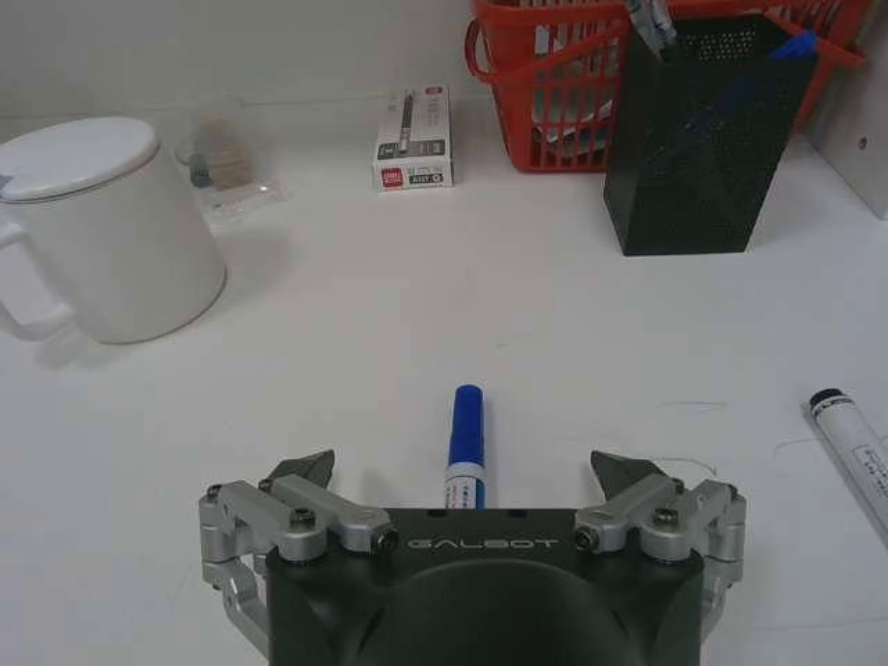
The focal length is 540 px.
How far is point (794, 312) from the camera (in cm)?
28.2
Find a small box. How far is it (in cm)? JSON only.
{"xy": [414, 139], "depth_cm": 41.1}
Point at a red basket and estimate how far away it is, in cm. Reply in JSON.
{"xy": [555, 63], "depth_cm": 32.2}
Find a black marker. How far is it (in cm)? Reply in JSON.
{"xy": [854, 447], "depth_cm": 21.1}
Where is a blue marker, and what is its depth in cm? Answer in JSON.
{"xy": [468, 434], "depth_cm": 22.4}
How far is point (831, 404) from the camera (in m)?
0.22
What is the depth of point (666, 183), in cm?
29.0
